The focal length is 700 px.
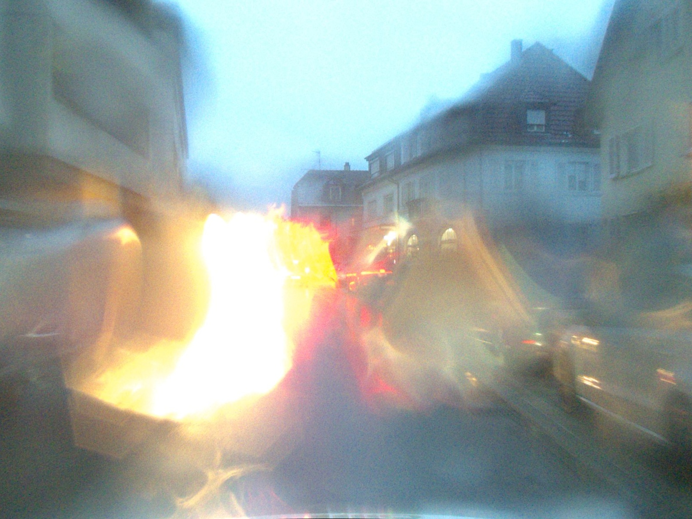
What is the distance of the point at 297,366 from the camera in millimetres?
9753

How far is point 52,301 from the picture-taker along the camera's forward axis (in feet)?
39.4

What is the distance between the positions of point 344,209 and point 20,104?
181 ft

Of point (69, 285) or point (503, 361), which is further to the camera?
point (69, 285)

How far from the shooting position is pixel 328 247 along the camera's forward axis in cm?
6997

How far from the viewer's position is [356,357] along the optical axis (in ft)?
35.6

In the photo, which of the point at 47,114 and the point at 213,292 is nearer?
the point at 47,114

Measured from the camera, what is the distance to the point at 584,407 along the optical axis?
6822mm

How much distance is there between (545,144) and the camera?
38.0 metres

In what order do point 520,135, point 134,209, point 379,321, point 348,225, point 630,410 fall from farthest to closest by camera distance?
point 348,225 > point 520,135 > point 379,321 > point 134,209 > point 630,410

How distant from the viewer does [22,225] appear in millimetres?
17502

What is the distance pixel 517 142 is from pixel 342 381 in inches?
1235

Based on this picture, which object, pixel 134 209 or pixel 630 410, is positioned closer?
pixel 630 410

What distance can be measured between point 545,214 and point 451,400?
3225 cm

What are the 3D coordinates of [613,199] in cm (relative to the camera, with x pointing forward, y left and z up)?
(2303, -873, 187)

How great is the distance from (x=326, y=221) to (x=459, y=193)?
1277 inches

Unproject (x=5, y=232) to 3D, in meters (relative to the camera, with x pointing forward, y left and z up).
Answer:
(17.29, 8.53, 0.64)

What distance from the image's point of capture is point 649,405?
5.06 m

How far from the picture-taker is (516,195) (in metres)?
37.9

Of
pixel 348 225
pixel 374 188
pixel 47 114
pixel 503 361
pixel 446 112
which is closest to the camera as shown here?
pixel 503 361

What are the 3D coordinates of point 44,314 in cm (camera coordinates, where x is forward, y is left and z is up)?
(1186, 517, -90)

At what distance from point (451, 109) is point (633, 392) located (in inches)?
1394

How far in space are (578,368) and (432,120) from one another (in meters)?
36.2
